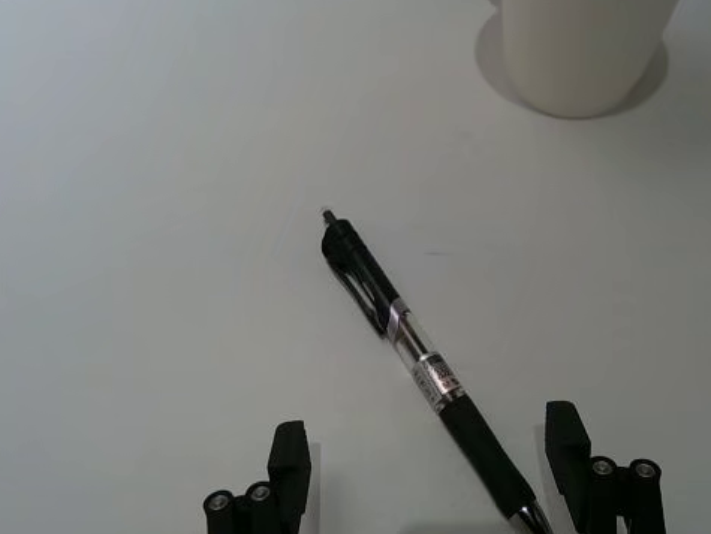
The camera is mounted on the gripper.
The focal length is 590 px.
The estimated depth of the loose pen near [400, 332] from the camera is 23 centimetres.
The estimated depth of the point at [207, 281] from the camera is 26 centimetres.
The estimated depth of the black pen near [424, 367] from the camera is 22 centimetres.
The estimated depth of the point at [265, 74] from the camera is 32 centimetres.
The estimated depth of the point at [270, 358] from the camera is 24 centimetres.
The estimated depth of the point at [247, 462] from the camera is 22 centimetres.
